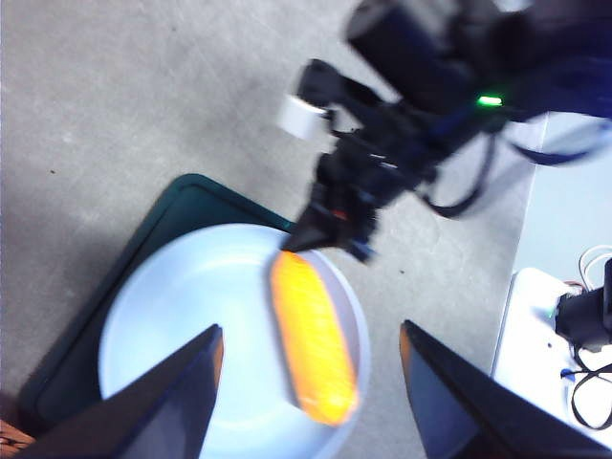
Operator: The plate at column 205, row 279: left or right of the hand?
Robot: left
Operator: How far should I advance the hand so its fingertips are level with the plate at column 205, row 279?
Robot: around 0.249 m
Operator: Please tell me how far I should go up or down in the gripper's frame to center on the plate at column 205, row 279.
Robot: down: 0.110 m
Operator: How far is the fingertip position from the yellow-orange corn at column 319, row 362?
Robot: around 0.244 m
